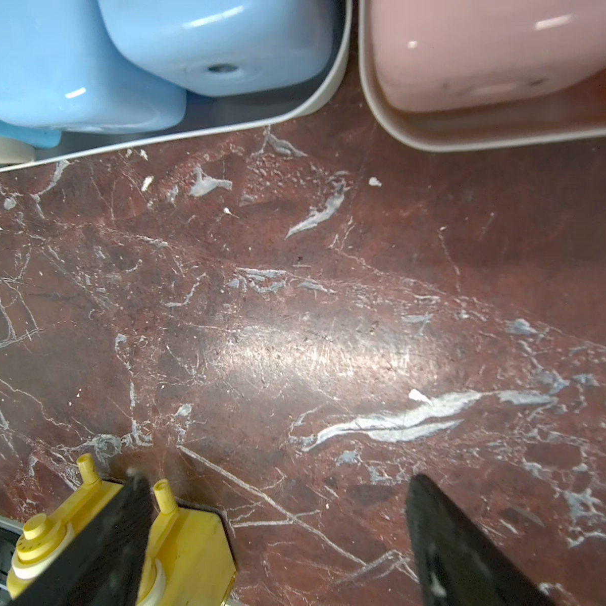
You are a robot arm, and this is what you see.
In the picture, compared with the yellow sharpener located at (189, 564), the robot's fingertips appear higher.
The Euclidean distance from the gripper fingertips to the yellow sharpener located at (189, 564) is 177 millimetres.
